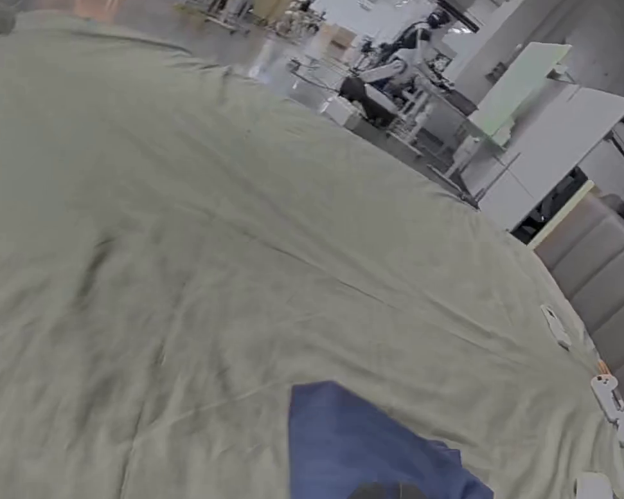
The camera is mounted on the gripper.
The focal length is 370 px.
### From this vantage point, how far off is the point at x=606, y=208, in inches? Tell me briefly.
39.8 inches, roughly.

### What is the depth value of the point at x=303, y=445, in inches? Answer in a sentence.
I'd estimate 9.5 inches.

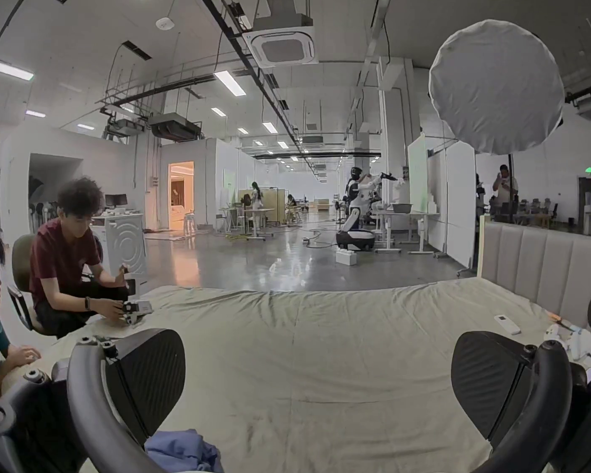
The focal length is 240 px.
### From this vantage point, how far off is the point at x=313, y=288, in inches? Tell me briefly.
104.5 inches, roughly.

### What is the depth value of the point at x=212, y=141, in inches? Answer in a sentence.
I'd estimate 273.2 inches.

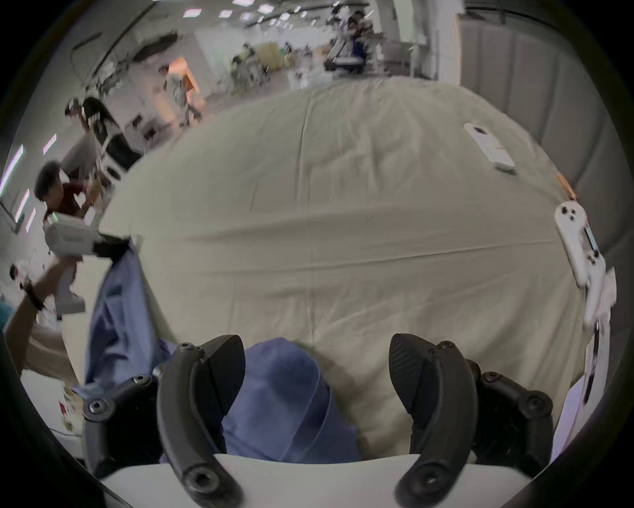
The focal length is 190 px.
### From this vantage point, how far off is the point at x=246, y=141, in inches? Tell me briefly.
12.9 inches, roughly.

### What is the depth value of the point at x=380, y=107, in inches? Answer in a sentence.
I'd estimate 12.0 inches.

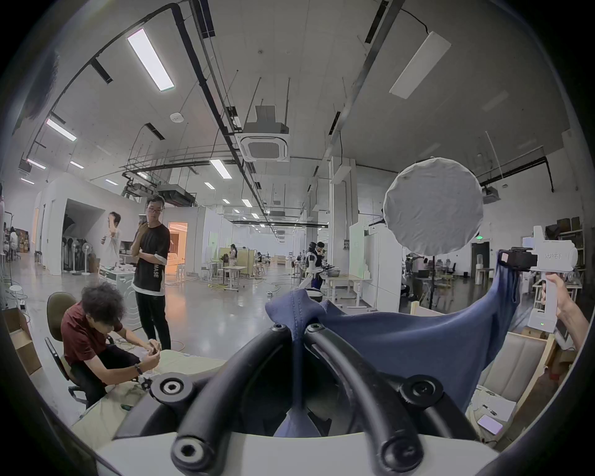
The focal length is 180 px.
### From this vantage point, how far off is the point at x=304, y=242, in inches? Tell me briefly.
298.5 inches, roughly.

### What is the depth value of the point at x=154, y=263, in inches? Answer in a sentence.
I'd estimate 49.8 inches.

